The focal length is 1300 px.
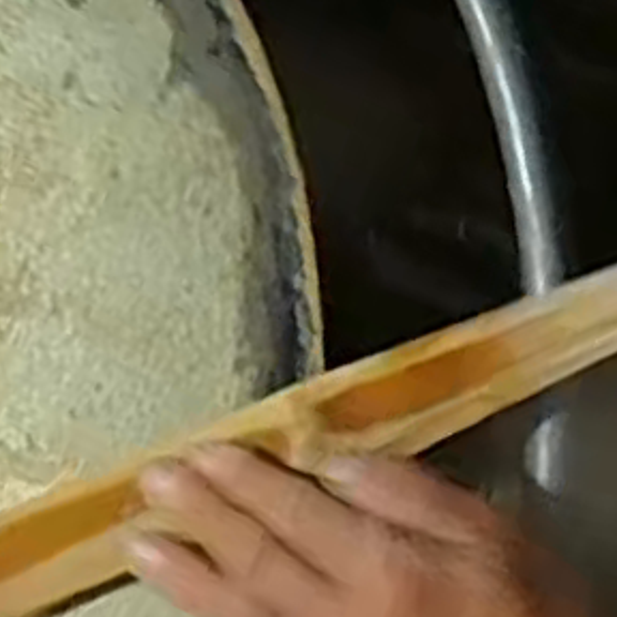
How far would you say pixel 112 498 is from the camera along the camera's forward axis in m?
0.46

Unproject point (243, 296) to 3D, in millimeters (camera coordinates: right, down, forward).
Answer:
(-23, -5, 471)

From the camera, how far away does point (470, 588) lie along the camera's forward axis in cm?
40.9

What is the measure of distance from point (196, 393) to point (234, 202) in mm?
69

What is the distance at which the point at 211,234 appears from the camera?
472 mm

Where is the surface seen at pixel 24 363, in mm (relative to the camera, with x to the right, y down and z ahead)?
(-100, 18, 475)

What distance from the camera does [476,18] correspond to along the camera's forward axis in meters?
0.48

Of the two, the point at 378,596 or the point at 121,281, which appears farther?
the point at 121,281

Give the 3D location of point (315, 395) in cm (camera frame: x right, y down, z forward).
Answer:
(0.3, 2.9, 45.7)

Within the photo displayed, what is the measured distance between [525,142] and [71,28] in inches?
6.86

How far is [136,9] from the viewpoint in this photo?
1.573ft

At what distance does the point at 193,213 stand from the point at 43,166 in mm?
58

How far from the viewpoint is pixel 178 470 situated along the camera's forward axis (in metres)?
0.45

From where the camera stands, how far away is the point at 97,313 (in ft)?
1.56

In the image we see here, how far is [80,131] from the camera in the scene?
1.568 feet

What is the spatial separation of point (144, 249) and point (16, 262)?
0.151 feet

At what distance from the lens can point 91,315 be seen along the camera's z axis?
474 mm

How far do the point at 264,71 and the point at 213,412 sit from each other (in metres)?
0.12

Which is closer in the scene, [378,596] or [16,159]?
[378,596]

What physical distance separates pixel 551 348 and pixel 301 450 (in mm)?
92
